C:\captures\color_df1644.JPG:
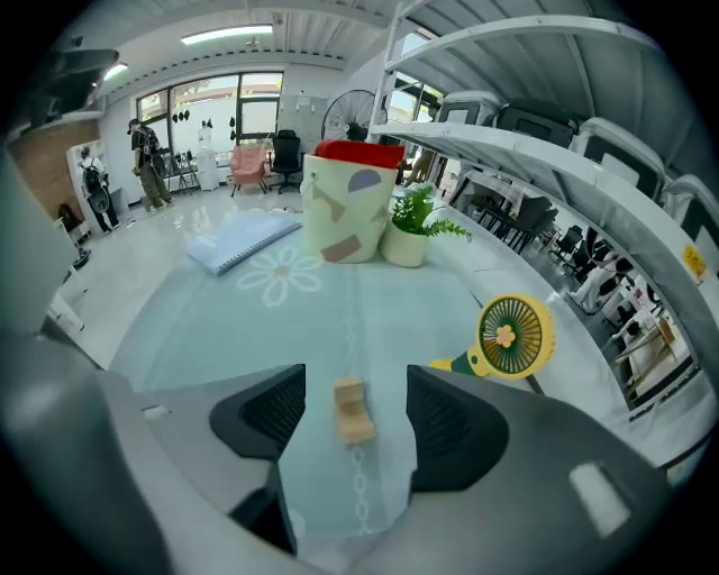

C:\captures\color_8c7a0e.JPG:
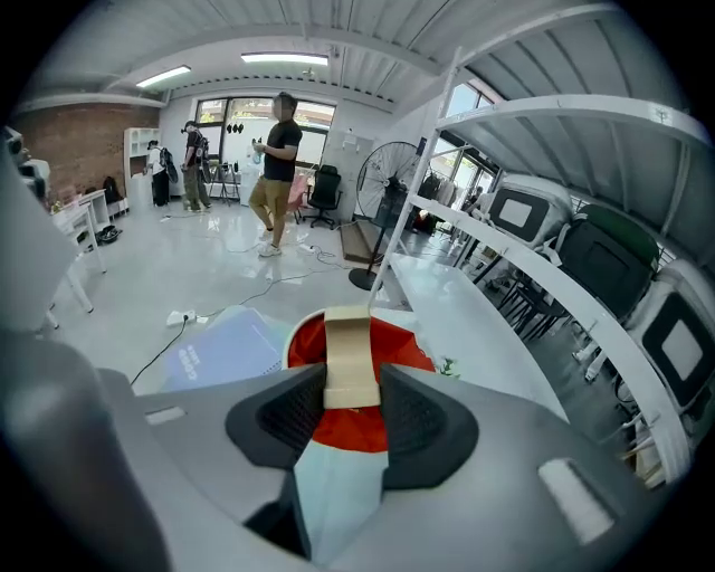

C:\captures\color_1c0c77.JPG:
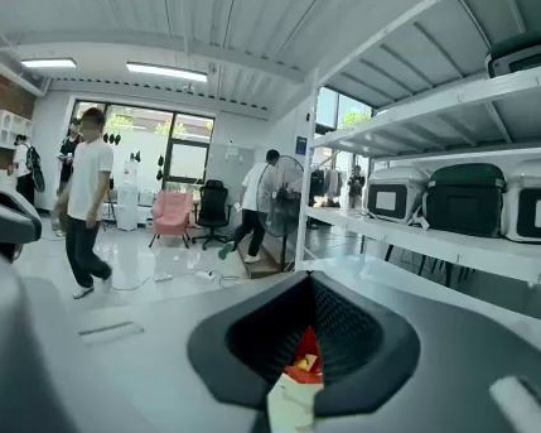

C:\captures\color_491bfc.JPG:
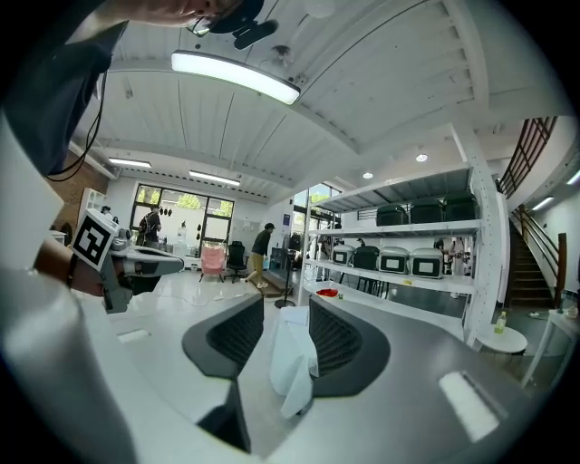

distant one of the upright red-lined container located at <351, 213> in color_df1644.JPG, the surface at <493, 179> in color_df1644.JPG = The surface at <493, 179> in color_df1644.JPG
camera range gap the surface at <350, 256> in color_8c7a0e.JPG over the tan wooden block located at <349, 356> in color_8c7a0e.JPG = 86.0 in
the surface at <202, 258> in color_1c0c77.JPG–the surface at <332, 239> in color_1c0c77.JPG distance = 93.8 in
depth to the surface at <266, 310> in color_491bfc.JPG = 89.2 in
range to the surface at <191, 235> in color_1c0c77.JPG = 142.6 in
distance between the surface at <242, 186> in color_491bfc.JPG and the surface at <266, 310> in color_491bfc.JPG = 141.3 in
